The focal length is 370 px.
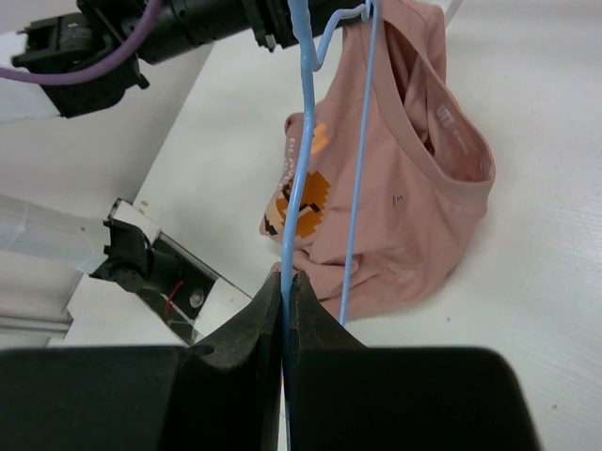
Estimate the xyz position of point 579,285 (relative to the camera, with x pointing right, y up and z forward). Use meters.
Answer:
(0.236, -0.048, 0.312)

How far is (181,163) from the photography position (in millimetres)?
739

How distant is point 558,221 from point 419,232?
12.3 centimetres

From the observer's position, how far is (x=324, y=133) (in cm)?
36.2

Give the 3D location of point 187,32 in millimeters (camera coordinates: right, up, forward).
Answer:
(-95, 162, 304)

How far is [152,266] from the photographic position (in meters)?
0.57

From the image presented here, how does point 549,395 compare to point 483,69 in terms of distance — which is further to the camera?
point 483,69

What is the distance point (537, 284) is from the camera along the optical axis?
33.0 cm

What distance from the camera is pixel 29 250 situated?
44.2 cm

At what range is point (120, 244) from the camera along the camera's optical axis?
20.29 inches

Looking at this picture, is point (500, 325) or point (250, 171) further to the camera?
point (250, 171)

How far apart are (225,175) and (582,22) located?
1.675ft

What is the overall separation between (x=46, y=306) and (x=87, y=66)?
0.69m

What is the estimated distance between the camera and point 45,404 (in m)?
0.03

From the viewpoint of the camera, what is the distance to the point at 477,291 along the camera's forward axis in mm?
357

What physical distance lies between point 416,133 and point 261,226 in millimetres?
229

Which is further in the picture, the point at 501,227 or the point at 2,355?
the point at 501,227

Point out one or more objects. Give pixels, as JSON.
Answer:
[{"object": "hanger", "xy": [299, 169]}]
